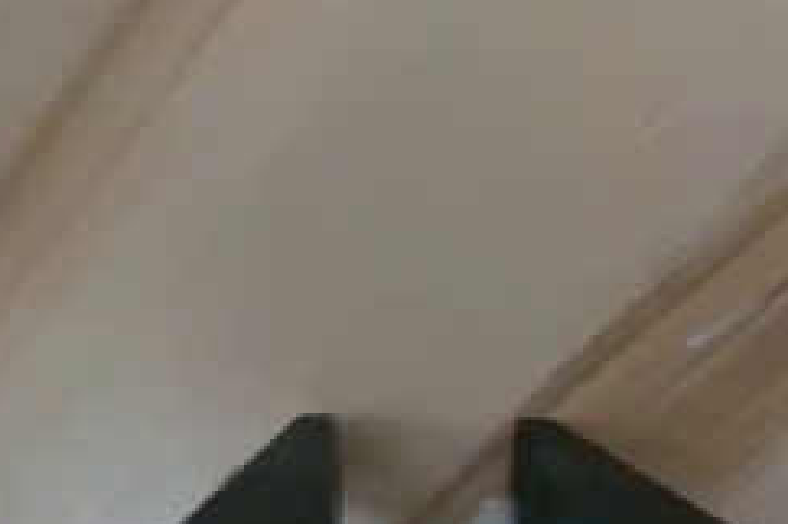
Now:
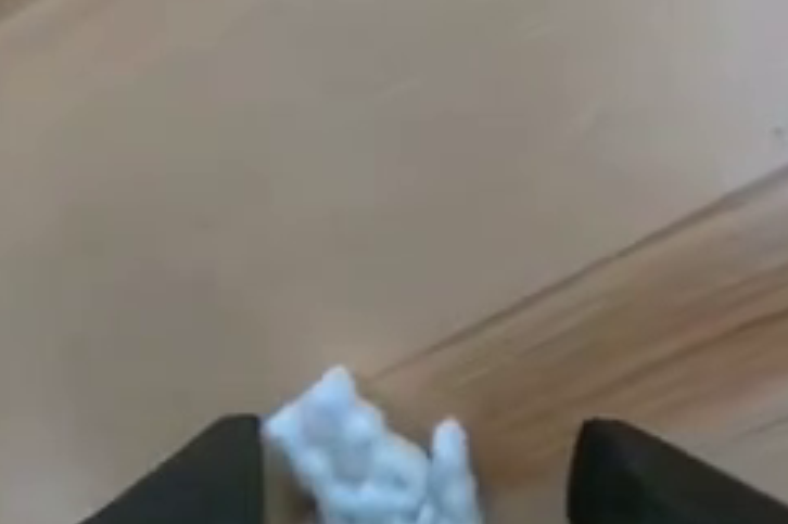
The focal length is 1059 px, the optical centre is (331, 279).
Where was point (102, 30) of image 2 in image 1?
out of view
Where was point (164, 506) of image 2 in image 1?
on the gripper
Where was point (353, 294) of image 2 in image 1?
out of view
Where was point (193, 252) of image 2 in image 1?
out of view
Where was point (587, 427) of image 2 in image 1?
on the gripper
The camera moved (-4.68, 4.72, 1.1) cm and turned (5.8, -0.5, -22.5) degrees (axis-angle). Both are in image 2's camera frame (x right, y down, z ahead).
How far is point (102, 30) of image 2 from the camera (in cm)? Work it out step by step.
In image 1: out of view, so can't triangulate
Estimated depth ~ 10.9 cm
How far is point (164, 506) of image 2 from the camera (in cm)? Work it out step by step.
In image 1: it moves with the camera, so can't triangulate
Estimated depth ~ 8.3 cm
